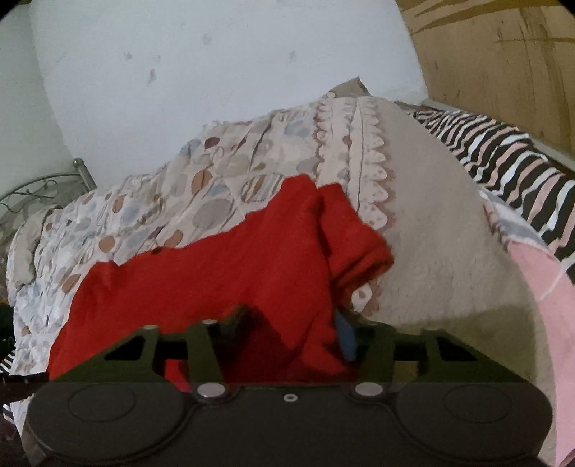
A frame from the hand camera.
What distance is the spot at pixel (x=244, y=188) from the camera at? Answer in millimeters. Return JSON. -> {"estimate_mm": 444}
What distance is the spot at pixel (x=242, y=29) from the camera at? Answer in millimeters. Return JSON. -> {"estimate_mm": 990}
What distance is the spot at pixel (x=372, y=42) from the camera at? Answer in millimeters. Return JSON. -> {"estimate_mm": 965}
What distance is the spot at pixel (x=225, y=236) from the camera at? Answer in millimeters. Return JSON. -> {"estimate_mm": 307}
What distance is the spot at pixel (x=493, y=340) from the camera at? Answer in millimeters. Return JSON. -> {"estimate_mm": 113}
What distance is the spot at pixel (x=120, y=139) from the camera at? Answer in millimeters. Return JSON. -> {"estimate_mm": 1382}
